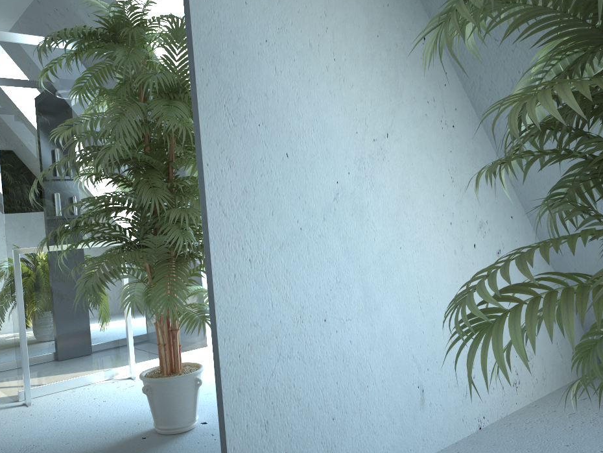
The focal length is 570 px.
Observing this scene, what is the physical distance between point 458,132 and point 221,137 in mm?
1105

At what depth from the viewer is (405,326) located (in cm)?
202

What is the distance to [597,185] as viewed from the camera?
1087mm

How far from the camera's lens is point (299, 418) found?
1704 mm

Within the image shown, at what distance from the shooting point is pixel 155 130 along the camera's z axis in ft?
4.84

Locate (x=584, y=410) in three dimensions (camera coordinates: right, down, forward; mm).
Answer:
(1171, 761, 2367)

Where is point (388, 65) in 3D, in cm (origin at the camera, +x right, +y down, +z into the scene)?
(31, -57, 203)

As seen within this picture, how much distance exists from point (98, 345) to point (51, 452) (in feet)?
0.80

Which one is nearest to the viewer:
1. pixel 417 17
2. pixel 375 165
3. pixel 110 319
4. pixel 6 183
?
pixel 6 183

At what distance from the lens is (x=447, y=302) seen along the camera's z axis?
2176mm

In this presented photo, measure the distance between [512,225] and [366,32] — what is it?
1097mm

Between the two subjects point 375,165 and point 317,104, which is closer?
point 317,104

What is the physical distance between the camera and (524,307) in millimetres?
2519

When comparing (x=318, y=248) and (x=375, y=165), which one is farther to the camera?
(x=375, y=165)

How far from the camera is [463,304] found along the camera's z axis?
34.1 inches

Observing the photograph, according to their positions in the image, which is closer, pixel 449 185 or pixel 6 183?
pixel 6 183

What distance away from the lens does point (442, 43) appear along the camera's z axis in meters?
1.31

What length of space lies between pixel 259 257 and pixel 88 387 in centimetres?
56

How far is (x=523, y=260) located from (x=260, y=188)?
3.03 ft

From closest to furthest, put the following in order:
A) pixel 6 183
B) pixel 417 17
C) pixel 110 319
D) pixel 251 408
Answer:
1. pixel 6 183
2. pixel 110 319
3. pixel 251 408
4. pixel 417 17

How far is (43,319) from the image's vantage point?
4.22ft

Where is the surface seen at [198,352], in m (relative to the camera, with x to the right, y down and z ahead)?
(-0.27, 0.33, 1.52)

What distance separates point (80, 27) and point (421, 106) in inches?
48.9
